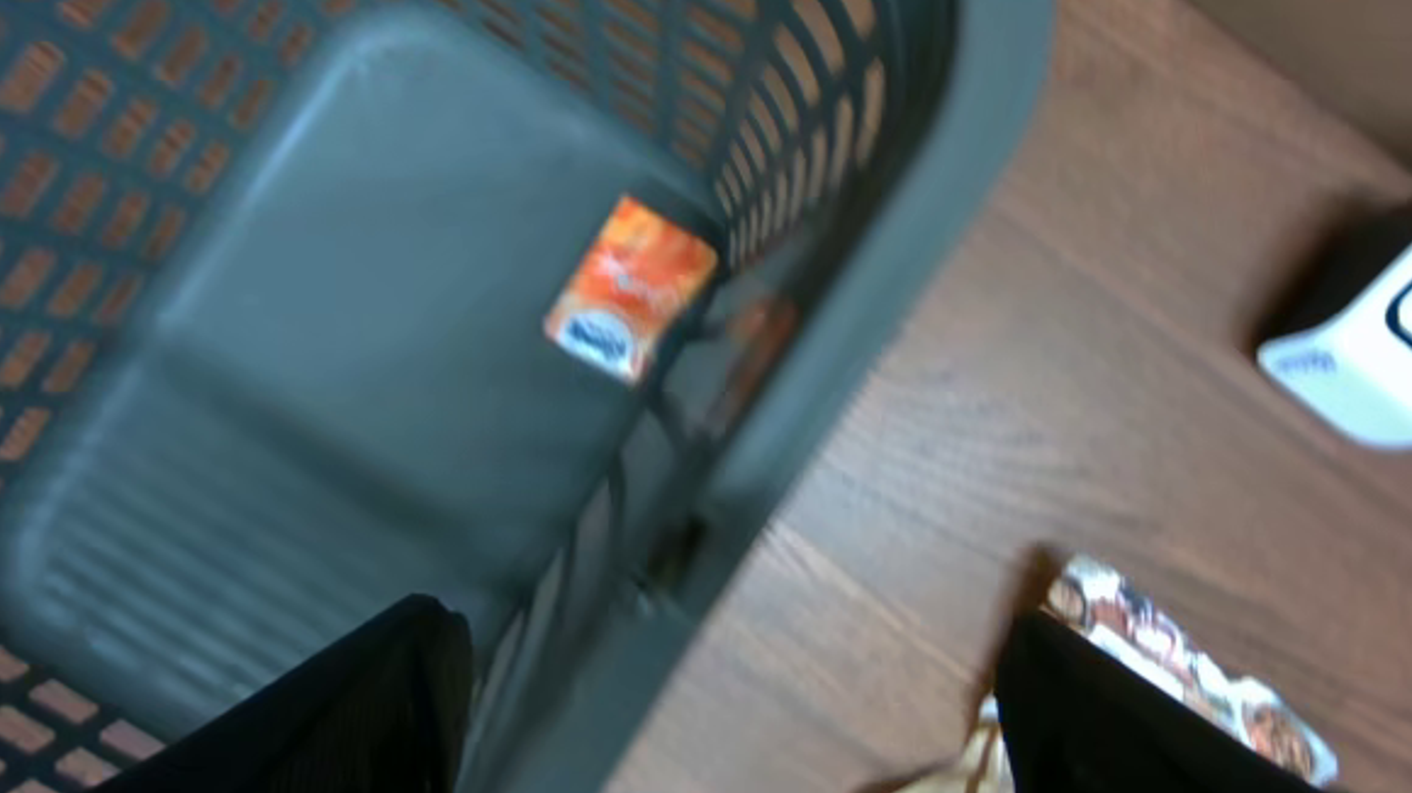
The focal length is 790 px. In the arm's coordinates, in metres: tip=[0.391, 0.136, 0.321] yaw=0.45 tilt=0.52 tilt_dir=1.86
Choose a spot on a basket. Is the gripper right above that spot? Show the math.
Basket: at (305, 127)
Where the gripper would land: (698, 567)
Error right in the image ≈ -0.181 m
Error up in the image ≈ 0.167 m
Image right, in the arm's axes = (cos(yaw), sin(yaw)) = (cos(0.45), sin(0.45)) = (0.900, 0.435)
Image up, in the arm's axes = (-sin(yaw), cos(yaw)) = (-0.435, 0.900)
Move = error right × image right + error up × image up = -0.181 × (0.900, 0.435) + 0.167 × (-0.435, 0.900) = (-0.236, 0.072) m
Goal = tip + move = (0.391, 0.136) + (-0.236, 0.072) = (0.155, 0.208) m
Length of the move = √((-0.236)² + 0.072²) = 0.247 m
Lined up (within 0.02 m)? 0.247 ≥ 0.02, so no
